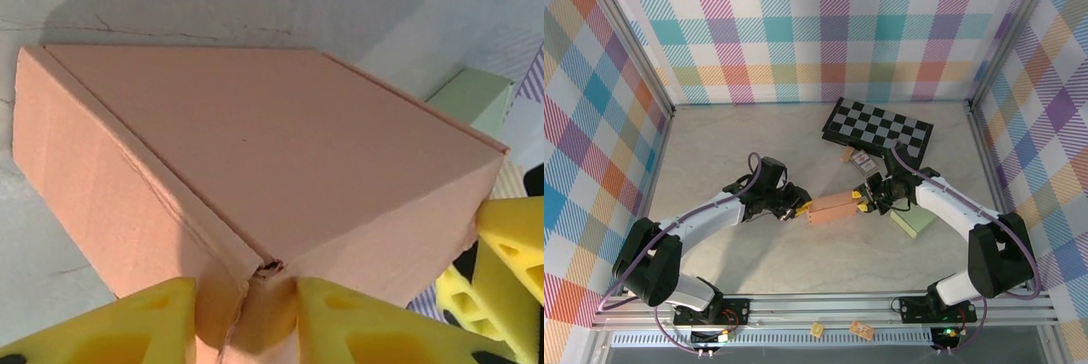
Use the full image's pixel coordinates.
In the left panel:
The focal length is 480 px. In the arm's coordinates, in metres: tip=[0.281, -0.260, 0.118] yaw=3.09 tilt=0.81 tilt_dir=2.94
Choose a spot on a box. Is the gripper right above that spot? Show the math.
Box: pixel (261, 160)
Spot straight below the gripper: (141, 220)
Error right in the image ≈ 0.028 m
Error up in the image ≈ 0.009 m
Image right, in the arm's axes = (cos(yaw), sin(yaw)) = (cos(3.09), sin(3.09)) = (-0.999, 0.052)
Image up, in the arm's axes = (-sin(yaw), cos(yaw)) = (-0.052, -0.999)
Move = error right · image right + error up · image up = 0.028 · (-0.999, 0.052) + 0.009 · (-0.052, -0.999) = (-0.028, -0.008) m
New position = tip + move = (0.281, -0.260) + (-0.028, -0.008) = (0.253, -0.268) m
Length of the move = √((-0.028)² + (-0.008)²) = 0.029 m
Lined up (within 0.02 m)? 0.029 ≥ 0.02, so no
